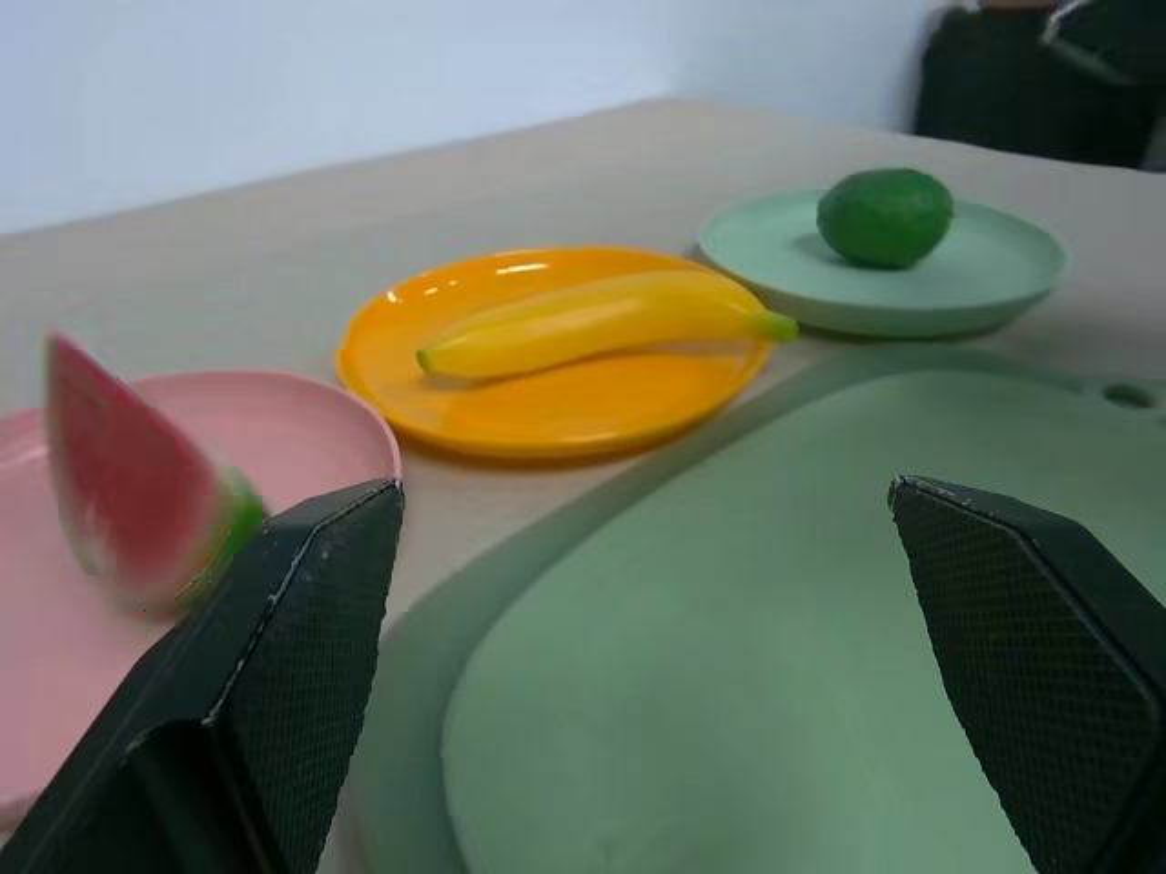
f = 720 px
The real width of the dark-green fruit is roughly 6.8 cm.
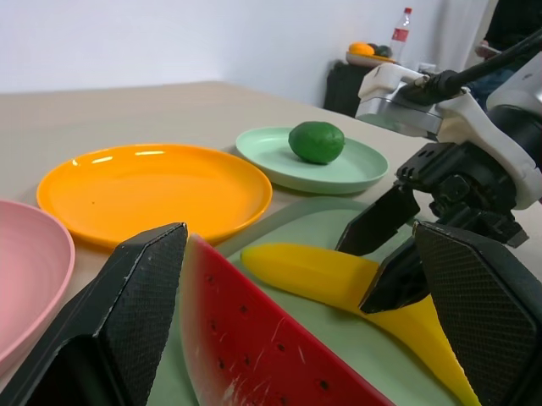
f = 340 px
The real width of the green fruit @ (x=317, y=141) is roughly 6.9 cm.
